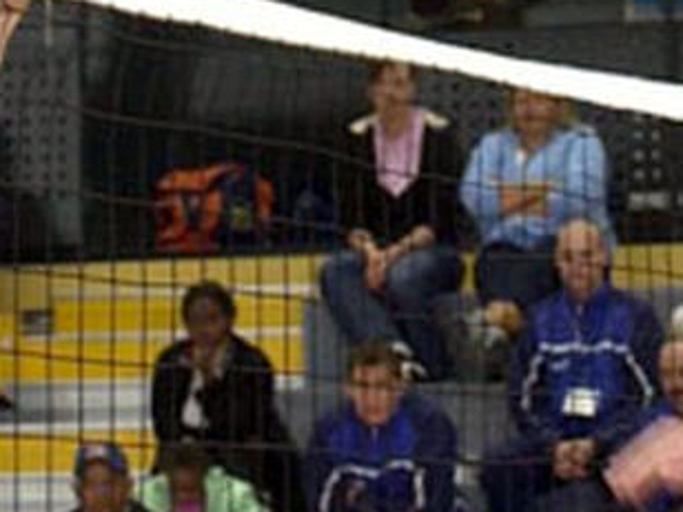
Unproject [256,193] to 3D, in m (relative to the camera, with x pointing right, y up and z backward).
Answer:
(-0.32, 0.23, -11.80)

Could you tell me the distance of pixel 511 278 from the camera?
1038 cm

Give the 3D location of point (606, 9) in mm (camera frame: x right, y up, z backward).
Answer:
(1137, 1056, -13448)

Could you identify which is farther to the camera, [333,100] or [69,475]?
[333,100]

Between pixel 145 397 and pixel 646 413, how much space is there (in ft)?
10.4

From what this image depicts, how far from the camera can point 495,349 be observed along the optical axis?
10238 millimetres

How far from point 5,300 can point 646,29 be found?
9.40 ft

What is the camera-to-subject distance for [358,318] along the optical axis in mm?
10436

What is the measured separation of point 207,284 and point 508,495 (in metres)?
1.33

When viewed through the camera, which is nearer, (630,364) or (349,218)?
(630,364)

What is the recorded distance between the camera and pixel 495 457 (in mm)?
9662

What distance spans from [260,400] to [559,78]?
4.18 meters

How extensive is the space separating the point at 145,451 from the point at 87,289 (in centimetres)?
237

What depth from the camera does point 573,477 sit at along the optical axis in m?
9.31

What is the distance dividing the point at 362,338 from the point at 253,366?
59 cm

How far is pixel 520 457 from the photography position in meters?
9.47

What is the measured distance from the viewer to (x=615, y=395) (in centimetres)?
918

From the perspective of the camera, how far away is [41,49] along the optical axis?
528 inches

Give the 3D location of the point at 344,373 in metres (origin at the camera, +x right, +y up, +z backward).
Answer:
(0.01, -0.39, -10.28)

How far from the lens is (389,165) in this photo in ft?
37.9
